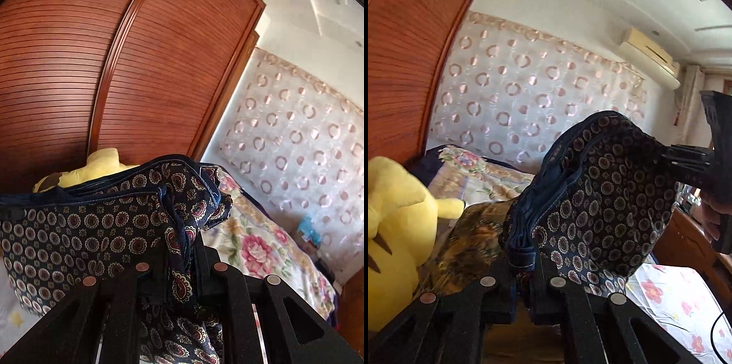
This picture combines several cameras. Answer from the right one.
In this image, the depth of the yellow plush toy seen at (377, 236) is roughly 214 millimeters.
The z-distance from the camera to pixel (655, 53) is 1464 millimeters.
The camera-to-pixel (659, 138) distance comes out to 2054 millimeters.
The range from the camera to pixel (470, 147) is 1778 millimeters.
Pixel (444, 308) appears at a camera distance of 55 millimeters.
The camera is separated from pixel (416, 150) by 839 millimeters.
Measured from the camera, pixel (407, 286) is 225 millimeters away.
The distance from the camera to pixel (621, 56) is 1656 millimeters.
